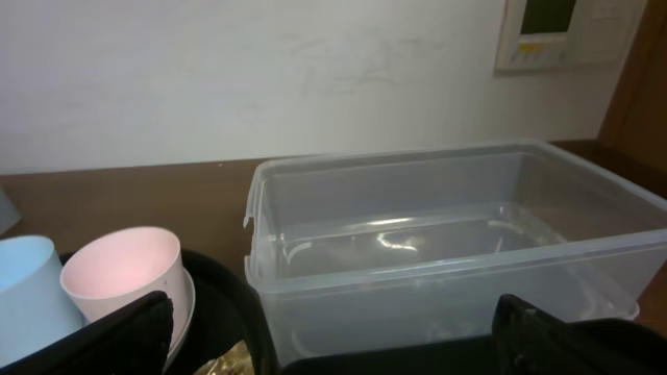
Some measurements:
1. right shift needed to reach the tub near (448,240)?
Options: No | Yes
Yes
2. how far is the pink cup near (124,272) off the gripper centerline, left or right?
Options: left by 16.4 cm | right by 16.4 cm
left by 16.4 cm
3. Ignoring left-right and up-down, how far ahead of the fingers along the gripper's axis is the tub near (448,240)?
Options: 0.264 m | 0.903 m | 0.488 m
0.264 m
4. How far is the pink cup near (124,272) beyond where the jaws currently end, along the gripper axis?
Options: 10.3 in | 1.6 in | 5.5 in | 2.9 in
5.5 in
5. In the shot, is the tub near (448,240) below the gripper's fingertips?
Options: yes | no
no
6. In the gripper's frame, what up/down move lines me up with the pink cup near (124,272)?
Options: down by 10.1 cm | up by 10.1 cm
down by 10.1 cm
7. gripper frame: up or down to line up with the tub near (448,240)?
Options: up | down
down
